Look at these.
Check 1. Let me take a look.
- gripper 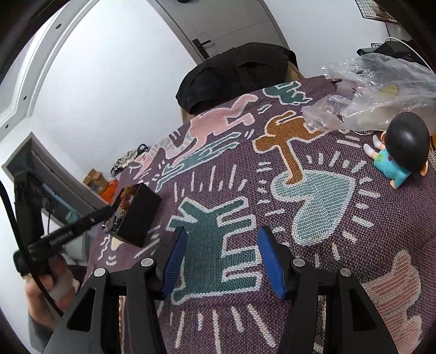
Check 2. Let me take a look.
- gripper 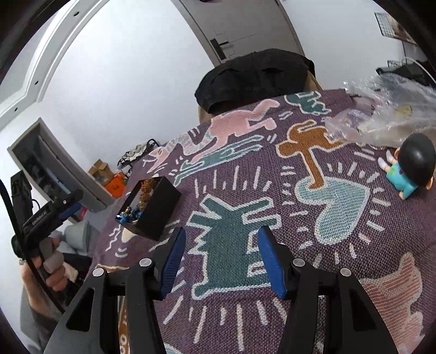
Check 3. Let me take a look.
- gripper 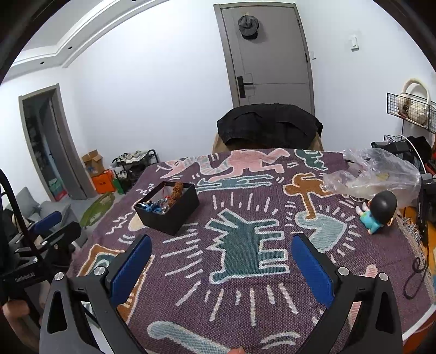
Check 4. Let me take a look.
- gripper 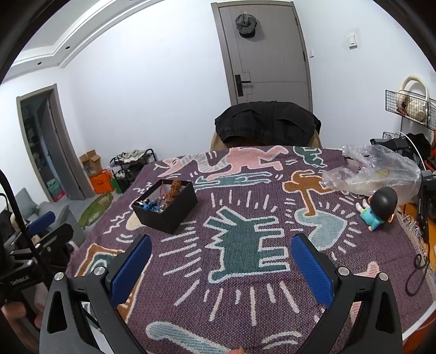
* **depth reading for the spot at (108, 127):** 1.794m
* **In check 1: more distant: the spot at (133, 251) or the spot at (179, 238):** The spot at (133, 251)
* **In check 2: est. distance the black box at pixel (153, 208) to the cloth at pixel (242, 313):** 0.230m
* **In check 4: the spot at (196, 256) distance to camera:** 0.276m
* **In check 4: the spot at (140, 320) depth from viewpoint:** 0.174m
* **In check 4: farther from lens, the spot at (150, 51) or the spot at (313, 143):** The spot at (150, 51)
